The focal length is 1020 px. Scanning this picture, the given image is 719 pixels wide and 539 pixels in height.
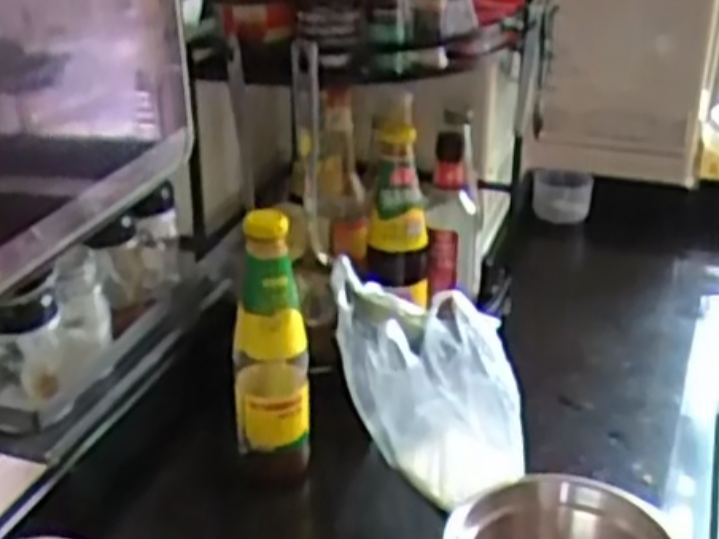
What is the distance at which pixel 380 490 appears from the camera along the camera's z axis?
1020mm

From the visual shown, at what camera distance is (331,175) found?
126.8cm

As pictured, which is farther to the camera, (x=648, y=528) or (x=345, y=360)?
(x=345, y=360)

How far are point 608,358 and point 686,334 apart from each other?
15.6 centimetres

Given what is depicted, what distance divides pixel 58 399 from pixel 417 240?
19.12 inches

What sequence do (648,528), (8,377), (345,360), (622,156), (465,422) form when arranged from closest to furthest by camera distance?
(8,377)
(648,528)
(465,422)
(345,360)
(622,156)

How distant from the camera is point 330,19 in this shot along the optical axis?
100.6 cm

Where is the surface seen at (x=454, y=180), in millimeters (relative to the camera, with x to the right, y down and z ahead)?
(114, -107, 1225)

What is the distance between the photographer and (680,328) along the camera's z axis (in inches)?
52.77

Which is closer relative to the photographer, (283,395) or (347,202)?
(283,395)

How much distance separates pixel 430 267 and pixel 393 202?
0.386 ft

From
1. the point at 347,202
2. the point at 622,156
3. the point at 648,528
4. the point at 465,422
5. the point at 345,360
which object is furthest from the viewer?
the point at 622,156

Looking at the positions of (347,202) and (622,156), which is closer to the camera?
(347,202)

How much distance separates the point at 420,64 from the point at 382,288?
242 mm

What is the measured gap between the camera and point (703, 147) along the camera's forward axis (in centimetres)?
168.7

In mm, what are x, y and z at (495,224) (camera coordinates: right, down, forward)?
(183, -60, 1377)

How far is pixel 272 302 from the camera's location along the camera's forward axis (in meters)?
0.961

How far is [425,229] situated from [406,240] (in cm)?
2.8

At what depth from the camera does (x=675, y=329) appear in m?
1.333

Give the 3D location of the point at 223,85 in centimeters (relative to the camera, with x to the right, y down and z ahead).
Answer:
(-13.7, -18.6, 102.8)

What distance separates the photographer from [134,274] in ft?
3.089

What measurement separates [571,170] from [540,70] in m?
0.369

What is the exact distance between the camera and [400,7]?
3.373 feet
